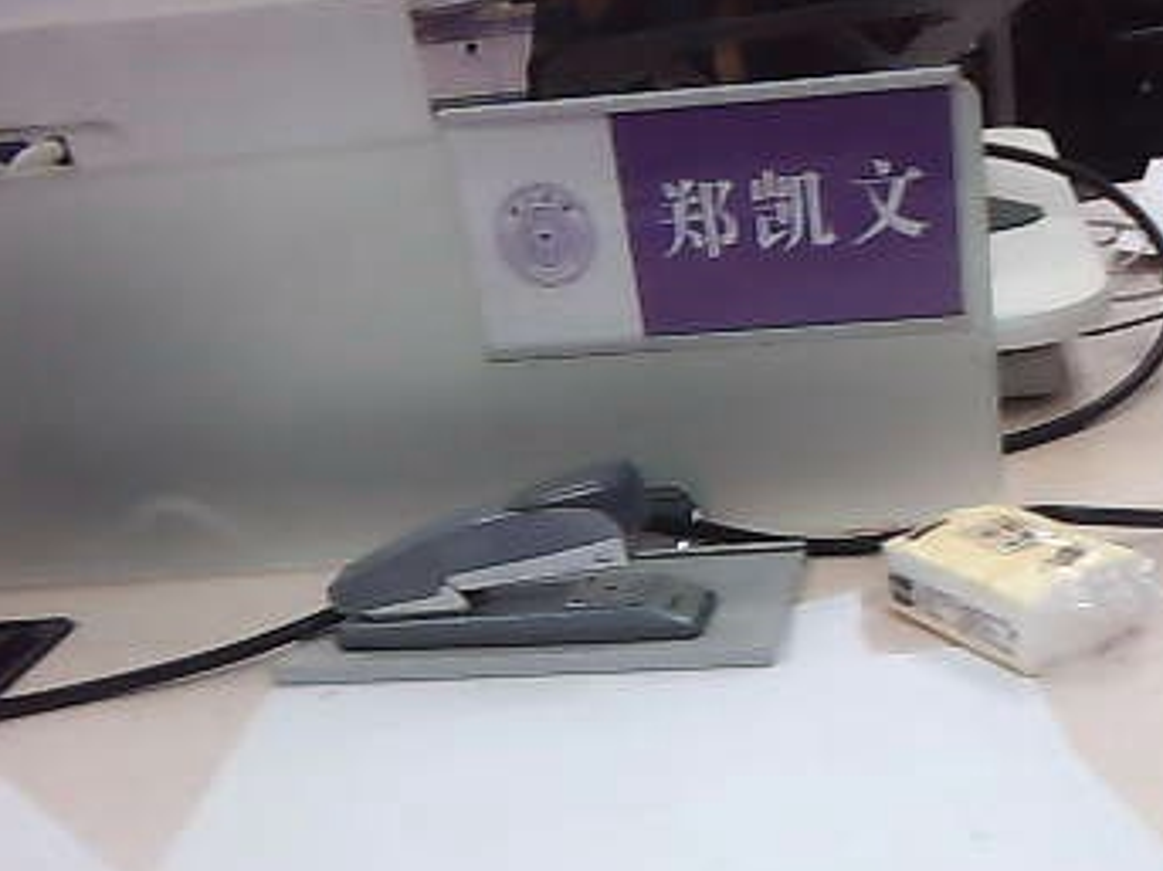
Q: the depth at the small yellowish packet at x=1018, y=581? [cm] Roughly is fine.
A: 49
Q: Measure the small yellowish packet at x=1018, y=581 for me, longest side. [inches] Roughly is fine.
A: 3
